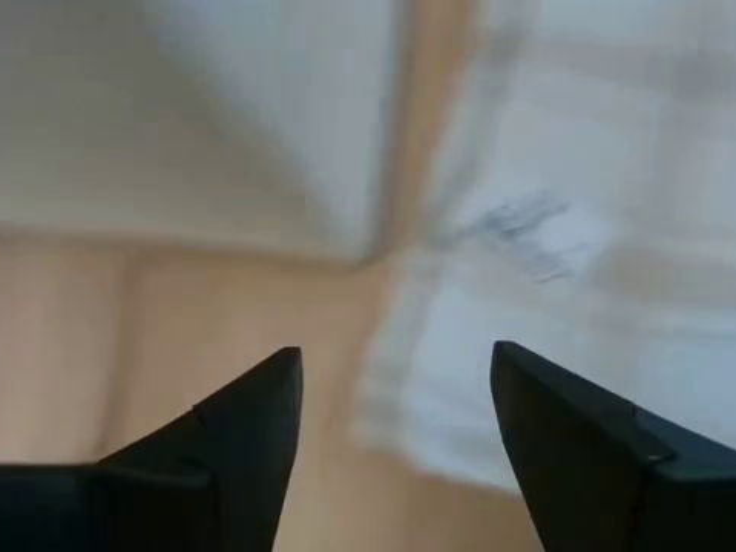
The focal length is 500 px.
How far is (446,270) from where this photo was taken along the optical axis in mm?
188

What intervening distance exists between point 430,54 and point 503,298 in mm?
105

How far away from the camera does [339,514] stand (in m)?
0.178

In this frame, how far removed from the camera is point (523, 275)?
183 millimetres

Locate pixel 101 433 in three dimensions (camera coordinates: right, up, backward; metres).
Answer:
(-0.107, -0.063, -0.195)

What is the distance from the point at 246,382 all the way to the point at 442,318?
0.115 metres

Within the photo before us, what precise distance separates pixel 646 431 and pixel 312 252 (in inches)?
5.79

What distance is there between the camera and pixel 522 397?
0.301 feet

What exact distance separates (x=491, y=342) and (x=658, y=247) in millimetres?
68

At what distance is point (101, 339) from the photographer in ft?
0.665

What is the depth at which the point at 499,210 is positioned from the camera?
0.620 ft

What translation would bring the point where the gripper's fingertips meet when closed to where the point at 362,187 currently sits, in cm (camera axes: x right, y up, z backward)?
(-1.0, 5.4, -8.3)

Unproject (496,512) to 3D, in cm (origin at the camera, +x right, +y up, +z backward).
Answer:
(4.4, -8.2, -17.1)

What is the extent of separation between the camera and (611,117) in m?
0.189

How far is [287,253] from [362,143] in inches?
2.07

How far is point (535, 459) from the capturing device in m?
0.087

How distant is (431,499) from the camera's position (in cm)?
17.4

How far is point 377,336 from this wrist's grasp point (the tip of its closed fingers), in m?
0.078

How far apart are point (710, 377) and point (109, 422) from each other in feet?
0.726

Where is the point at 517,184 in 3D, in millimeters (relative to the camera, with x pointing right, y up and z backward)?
(56, 35, -190)

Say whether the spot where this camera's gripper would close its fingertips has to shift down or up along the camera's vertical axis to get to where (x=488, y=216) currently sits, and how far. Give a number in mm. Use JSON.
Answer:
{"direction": "up", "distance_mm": 42}

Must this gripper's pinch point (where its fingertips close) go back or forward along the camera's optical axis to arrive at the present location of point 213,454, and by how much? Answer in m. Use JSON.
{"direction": "back", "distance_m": 0.051}
